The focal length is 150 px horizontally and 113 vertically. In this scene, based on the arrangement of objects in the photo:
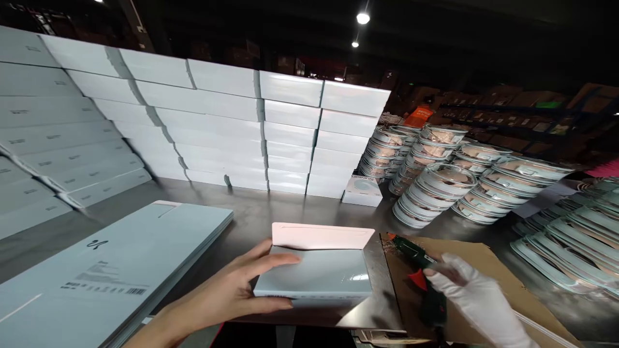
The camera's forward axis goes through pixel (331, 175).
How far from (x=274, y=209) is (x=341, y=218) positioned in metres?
0.288

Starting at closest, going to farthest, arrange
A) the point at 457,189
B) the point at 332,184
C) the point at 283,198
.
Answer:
the point at 457,189
the point at 332,184
the point at 283,198

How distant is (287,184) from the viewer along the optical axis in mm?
579

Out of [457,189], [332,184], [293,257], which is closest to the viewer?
[293,257]

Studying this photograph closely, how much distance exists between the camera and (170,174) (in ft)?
1.850

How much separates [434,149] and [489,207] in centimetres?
35.8

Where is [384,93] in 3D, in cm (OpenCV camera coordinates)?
(10.8, -22.2, 31.5)

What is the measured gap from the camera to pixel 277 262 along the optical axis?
195mm

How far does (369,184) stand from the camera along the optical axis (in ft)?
2.064

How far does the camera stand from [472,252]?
0.431 meters

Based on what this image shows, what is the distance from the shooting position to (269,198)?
2.054ft

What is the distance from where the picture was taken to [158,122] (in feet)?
1.365

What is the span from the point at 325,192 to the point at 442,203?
0.369 meters

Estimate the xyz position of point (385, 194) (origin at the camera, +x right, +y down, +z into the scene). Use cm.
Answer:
(27.1, 12.9, 77.9)

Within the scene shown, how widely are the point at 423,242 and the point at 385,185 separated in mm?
402

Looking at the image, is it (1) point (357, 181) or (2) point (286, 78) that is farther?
(1) point (357, 181)

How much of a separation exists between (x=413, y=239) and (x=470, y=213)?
1.061 ft

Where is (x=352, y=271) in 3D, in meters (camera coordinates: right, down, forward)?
(0.027, 0.171, 0.206)

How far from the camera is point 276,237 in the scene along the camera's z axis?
0.215 meters

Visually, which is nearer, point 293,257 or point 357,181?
point 293,257

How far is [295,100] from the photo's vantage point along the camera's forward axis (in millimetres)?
353

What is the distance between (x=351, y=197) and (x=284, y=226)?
0.389 meters
